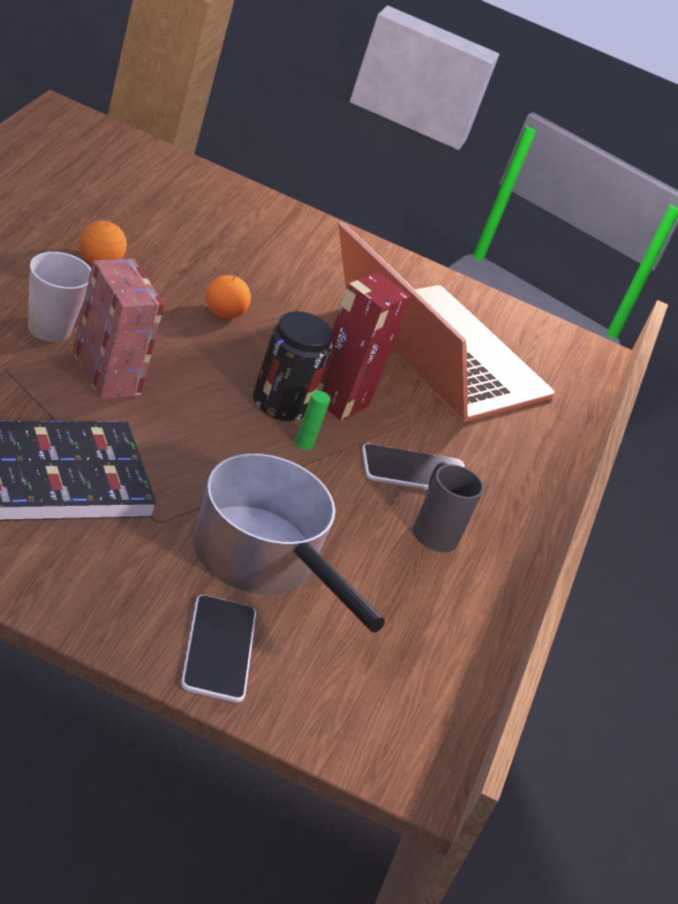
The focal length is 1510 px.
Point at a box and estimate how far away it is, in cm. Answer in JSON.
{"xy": [362, 342], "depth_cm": 219.7}
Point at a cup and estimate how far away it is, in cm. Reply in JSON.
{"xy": [56, 294], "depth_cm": 215.6}
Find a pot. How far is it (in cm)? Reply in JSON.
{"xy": [274, 515], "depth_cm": 206.6}
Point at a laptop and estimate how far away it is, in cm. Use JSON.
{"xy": [447, 346], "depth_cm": 226.6}
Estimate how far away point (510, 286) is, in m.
3.623
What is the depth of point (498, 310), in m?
2.666
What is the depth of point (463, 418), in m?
2.363
